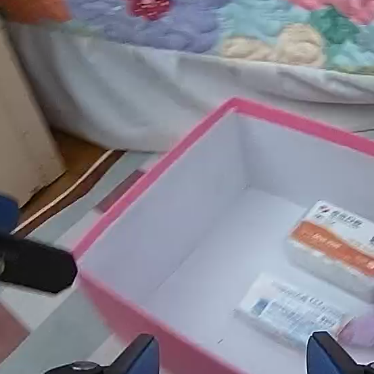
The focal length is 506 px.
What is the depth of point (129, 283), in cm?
40.1
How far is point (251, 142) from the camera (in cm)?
44.9
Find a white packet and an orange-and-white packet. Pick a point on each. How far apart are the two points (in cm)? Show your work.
White packet: at (291, 311), depth: about 38.1 cm
Orange-and-white packet: at (346, 245), depth: about 39.8 cm
Difference in the image plane: about 6.9 cm
Depth difference = 39.8 - 38.1 = 1.7 cm
Distance = sqrt(difference in the image plane^2 + depth difference^2) = sqrt(6.9^2 + 1.7^2) = 7.1 cm
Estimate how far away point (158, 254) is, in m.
0.419
